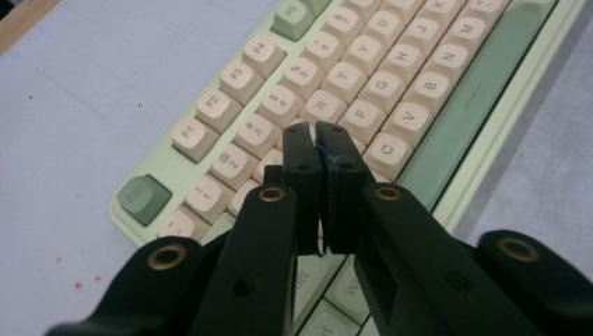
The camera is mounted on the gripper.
**Question:** Would a robot that believes the cream letter keys near (364, 90) is further right than the green corner key near (143, 198) in this view be mistaken?
**Answer:** no

**Question:** Suppose the image is rotated 180 degrees. Which of the cream letter keys near (364, 90) or the green corner key near (143, 198) would end up nearer the top edge?
**Answer:** the green corner key

